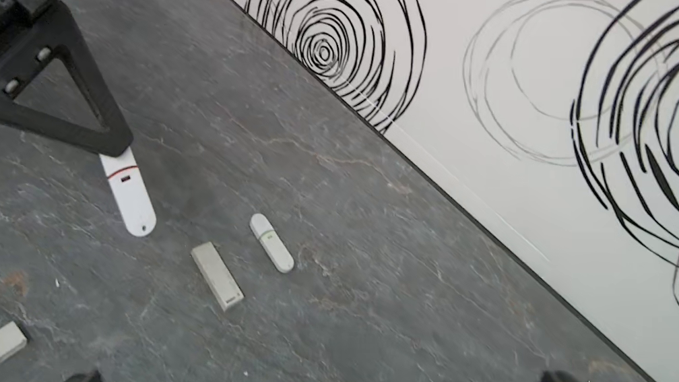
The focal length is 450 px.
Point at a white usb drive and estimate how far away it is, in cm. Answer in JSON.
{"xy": [261, 226], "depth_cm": 42.7}
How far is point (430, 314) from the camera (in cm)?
44.5
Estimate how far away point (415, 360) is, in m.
0.40
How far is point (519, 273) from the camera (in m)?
0.54
